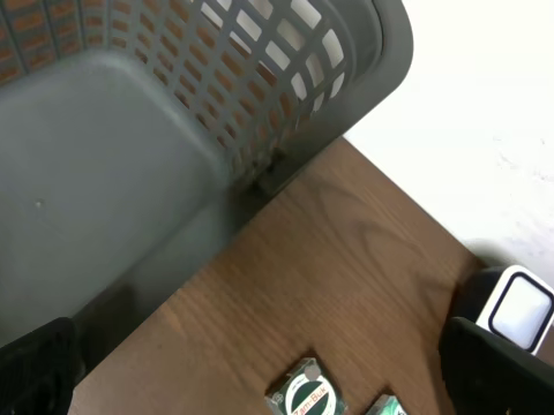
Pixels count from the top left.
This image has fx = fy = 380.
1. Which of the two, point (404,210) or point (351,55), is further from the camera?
point (404,210)
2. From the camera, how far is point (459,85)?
41.6 cm
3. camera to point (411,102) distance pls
46.2 cm
